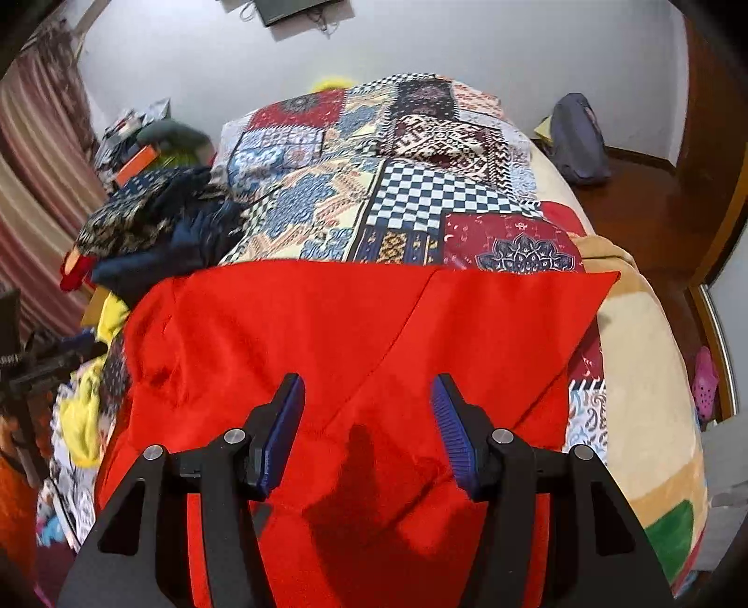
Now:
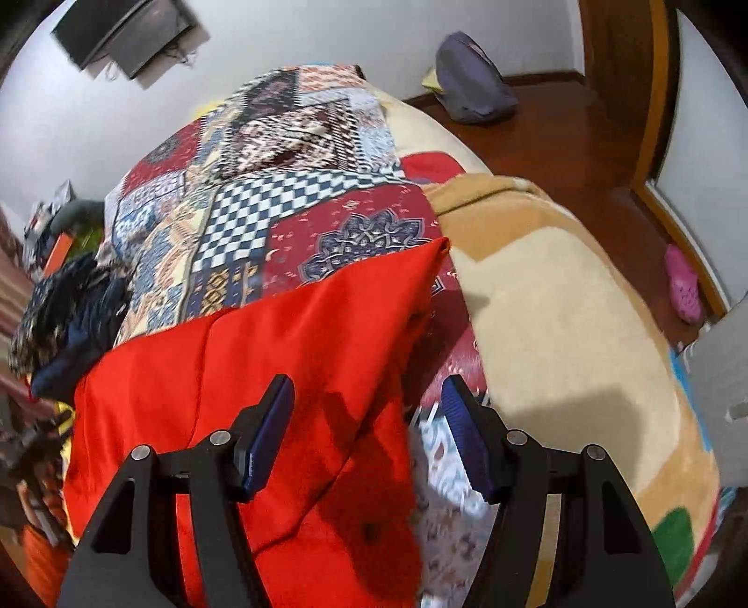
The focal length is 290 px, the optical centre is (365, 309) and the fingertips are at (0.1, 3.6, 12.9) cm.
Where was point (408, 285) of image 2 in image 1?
[597, 299]
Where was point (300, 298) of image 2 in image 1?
[517, 280]
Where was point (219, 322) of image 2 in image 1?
[438, 274]
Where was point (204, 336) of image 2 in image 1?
[424, 281]
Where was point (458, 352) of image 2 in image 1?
[591, 351]
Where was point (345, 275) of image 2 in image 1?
[550, 277]
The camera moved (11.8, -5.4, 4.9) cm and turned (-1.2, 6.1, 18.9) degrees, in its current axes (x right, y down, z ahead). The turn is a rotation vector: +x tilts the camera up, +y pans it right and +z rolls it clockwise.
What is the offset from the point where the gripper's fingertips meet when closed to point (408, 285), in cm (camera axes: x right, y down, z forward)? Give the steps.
In image 1: (597, 299)
Lens distortion: too large to triangulate
Estimated depth ~ 13.4 cm
Right of the camera = (x - centre x) * depth / focal length = (408 - 365) * 13.4 / 290 = 2.0 cm
Down from the camera = (y - centre y) * depth / focal length = (285 - 309) * 13.4 / 290 = -1.1 cm
Offset = (right, down, depth) - fingertips = (2.0, -1.1, 13.4) - (0.1, 3.6, 12.9) = (1.9, -4.7, 0.5) cm
Would closing now pinch that exact spot? no
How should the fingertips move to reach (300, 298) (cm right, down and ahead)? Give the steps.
In image 1: (517, 280)
Lens distortion: too large to triangulate
Estimated depth ~ 16.3 cm
Right of the camera = (x - centre x) * depth / focal length = (300 - 365) * 16.3 / 290 = -3.7 cm
Down from the camera = (y - centre y) * depth / focal length = (298 - 309) * 16.3 / 290 = -0.6 cm
Offset = (right, down, depth) - fingertips = (-3.7, -0.6, 16.3) - (0.1, 3.6, 12.9) = (-3.8, -4.2, 3.4) cm
Would closing now pinch that exact spot? no
